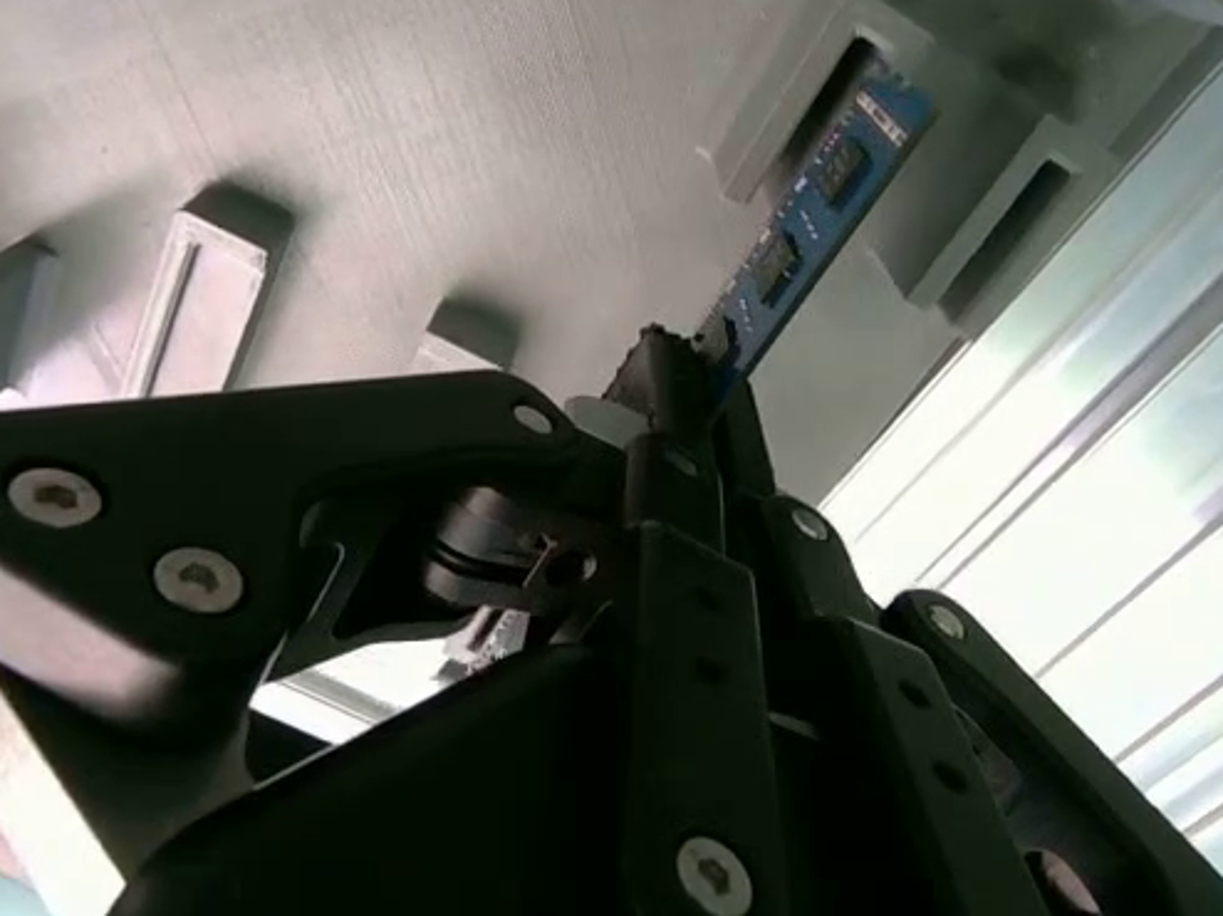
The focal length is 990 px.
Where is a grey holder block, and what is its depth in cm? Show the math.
Pixel: (229, 236)
Opposite edges: (154, 284), (255, 317)
Size in pixels = √((255 - 154)² + (317 - 284)²) = 106 px
Real size ≈ 1.8 cm
Distance = focal length × real size / size in pixels = 990 × 1.8 / 106 = 16.8 cm
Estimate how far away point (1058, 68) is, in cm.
16.3
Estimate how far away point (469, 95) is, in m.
0.168
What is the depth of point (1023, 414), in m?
0.205
